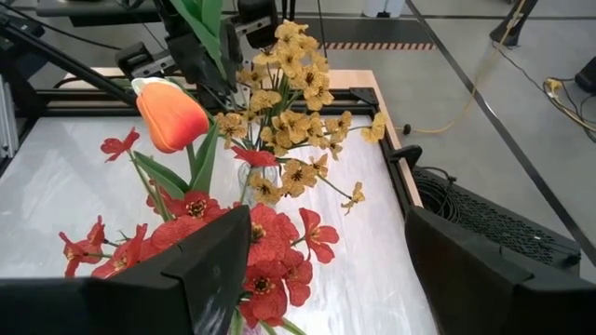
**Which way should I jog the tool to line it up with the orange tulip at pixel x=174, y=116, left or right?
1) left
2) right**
1

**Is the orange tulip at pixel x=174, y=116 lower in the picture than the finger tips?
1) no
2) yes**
1

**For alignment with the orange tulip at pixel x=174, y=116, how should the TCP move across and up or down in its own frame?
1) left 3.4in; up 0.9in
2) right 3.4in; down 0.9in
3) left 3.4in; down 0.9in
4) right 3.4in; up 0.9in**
1

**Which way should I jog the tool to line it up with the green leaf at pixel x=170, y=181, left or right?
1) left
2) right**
1

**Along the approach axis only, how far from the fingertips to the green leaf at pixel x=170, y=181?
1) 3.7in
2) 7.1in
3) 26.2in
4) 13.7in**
1

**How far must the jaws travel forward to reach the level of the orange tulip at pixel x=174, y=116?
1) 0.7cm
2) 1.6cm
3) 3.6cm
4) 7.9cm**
4

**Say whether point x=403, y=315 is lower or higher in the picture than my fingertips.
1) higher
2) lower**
2

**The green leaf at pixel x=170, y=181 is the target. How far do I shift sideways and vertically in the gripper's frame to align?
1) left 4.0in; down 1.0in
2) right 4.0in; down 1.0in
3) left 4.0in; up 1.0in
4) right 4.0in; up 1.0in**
1

